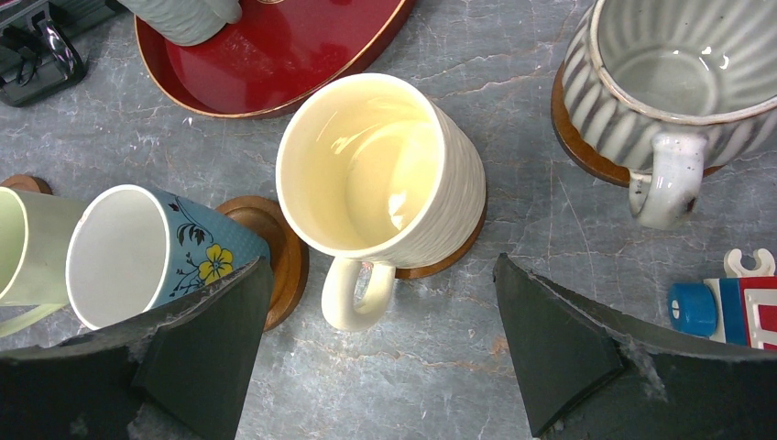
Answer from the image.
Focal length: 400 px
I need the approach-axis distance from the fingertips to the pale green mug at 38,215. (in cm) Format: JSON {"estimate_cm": 9.7}
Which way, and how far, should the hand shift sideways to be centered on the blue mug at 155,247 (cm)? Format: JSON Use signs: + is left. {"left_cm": 15.0}
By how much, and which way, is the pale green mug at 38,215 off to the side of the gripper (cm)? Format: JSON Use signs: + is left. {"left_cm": 24.5}
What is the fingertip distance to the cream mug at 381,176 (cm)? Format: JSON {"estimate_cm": 12.9}
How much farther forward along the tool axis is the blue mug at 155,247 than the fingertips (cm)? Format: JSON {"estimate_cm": 6.8}
